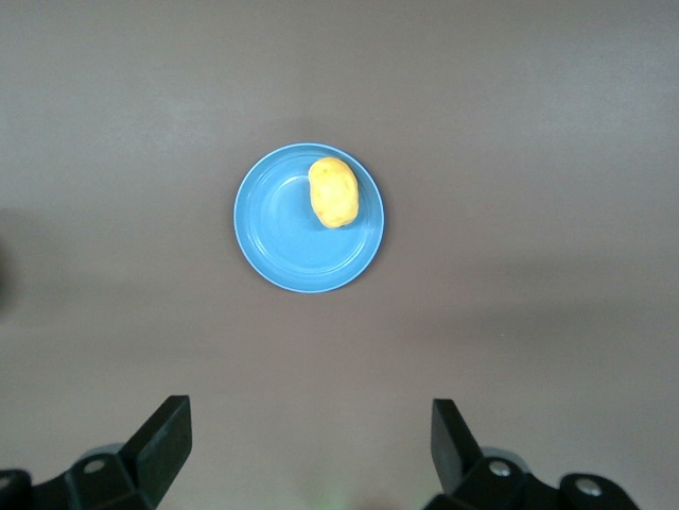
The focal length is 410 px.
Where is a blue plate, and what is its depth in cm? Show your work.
Position in the image: (302, 255)
Opposite edges: (309, 142), (309, 292)
Apparent size = 292 - 142 = 150 px
Physical size ≈ 20.2 cm
Distance from the camera = focal length × physical size / apparent size = 410 × 20.2 / 150 = 55.2 cm
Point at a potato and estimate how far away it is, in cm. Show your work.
Position in the image: (333, 185)
Opposite edges: (331, 157), (336, 227)
Apparent size = √((336 - 331)² + (227 - 157)²) = 70 px
Physical size ≈ 8.8 cm
Distance from the camera = focal length × physical size / apparent size = 410 × 8.8 / 70 = 51.5 cm
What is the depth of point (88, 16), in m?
0.526
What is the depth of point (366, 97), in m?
0.534
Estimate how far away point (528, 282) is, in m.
0.573
